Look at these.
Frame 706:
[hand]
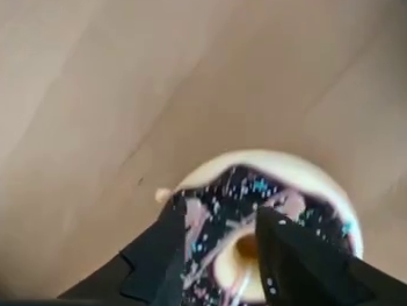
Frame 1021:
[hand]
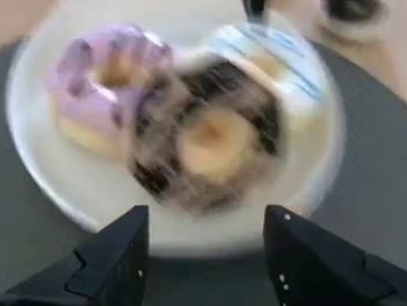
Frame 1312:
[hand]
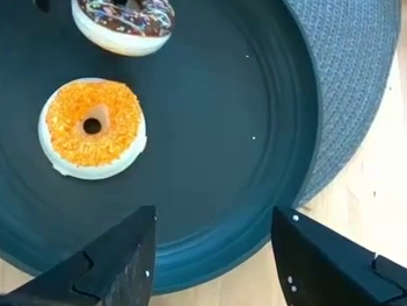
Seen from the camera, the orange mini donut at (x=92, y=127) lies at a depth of 6.6 inches.
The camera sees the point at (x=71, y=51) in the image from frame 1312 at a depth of 7.6 inches.
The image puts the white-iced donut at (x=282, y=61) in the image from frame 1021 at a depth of 9.4 inches.
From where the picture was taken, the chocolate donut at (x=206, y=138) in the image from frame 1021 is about 7.2 inches away.
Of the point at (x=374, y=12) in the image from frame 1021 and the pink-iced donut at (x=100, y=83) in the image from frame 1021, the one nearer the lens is the pink-iced donut at (x=100, y=83) in the image from frame 1021.
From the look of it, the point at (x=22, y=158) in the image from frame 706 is 6.9 inches from the camera.
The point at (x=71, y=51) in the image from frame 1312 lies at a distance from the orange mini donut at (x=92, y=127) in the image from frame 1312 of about 2.0 inches.
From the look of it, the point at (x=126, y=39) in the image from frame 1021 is 8.9 inches from the camera.
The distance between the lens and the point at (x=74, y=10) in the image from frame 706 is 6.0 inches.
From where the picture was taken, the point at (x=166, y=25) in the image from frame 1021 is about 10.7 inches away.
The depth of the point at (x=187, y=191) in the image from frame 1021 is 7.4 inches.
